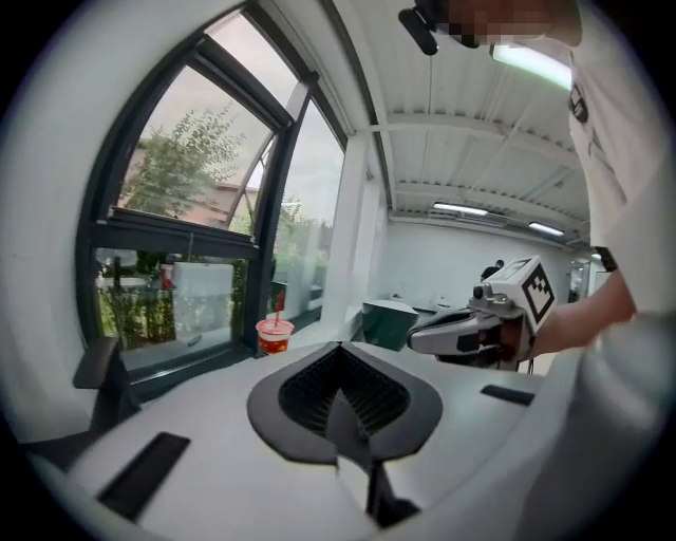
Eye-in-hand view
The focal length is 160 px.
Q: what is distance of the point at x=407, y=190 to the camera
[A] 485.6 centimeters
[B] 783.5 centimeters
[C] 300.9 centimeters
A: [C]
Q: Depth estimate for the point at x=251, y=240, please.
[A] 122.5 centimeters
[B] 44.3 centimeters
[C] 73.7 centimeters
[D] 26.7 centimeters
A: [C]
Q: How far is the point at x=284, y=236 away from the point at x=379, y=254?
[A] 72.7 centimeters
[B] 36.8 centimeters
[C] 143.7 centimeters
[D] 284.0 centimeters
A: [D]
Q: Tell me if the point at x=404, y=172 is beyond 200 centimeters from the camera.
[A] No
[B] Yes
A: [B]
